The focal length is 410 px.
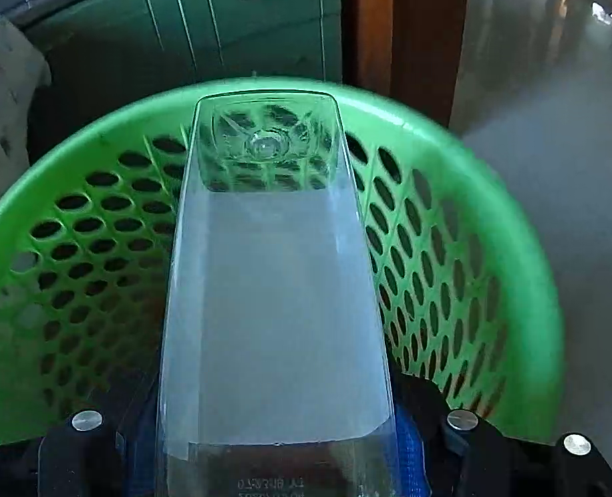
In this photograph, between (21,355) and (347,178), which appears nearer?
(347,178)

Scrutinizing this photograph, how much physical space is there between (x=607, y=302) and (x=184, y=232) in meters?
1.26

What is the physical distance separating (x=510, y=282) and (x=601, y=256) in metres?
1.23

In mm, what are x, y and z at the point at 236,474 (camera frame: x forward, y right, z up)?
(72, -13, -45)

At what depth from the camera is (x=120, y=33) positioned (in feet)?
2.19

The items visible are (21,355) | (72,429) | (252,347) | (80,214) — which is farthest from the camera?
(80,214)

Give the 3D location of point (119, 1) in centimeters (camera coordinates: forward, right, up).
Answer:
(62.2, -34.4, 47.3)

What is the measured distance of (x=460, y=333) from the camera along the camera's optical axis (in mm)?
200

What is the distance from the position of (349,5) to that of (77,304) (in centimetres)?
97.5

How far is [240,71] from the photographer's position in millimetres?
882

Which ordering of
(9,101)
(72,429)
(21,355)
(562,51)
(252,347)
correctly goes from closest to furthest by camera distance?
(72,429), (252,347), (21,355), (9,101), (562,51)

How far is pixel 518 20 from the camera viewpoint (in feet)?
6.94

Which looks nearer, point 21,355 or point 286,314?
point 286,314

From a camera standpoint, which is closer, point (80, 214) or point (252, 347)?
point (252, 347)

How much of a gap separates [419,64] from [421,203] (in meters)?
0.93

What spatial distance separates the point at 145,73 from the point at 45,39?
0.23 metres

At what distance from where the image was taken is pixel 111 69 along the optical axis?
712mm

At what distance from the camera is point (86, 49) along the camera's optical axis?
0.65 m

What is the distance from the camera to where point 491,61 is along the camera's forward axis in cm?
174.8

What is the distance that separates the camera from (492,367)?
158 mm

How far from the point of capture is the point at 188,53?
0.78m

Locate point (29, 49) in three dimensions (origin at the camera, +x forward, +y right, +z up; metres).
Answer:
(0.512, -0.452, 0.332)

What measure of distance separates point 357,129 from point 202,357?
0.550 feet
